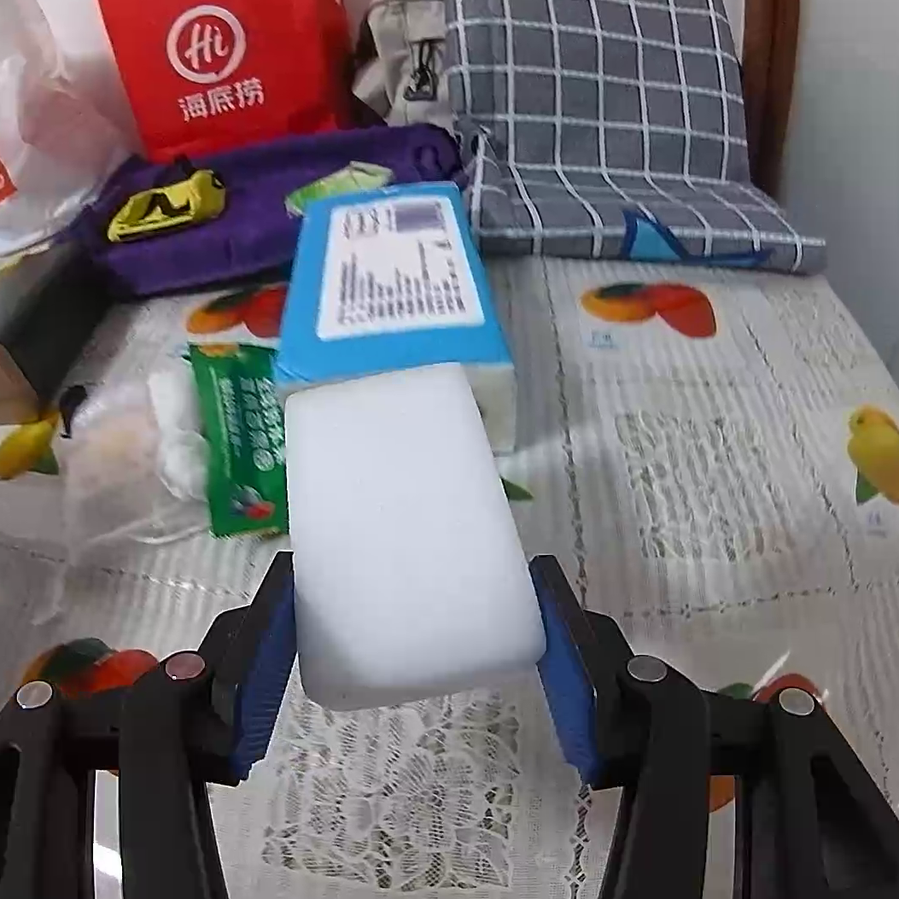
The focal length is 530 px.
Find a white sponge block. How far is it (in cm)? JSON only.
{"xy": [417, 600], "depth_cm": 10.3}
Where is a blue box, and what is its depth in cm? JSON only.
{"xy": [388, 288], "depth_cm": 21.1}
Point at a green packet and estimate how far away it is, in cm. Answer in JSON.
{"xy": [242, 411], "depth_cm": 23.5}
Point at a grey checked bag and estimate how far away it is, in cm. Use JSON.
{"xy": [592, 84], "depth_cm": 34.9}
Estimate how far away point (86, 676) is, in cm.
16.7
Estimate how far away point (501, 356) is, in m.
0.185
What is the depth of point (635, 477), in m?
0.208
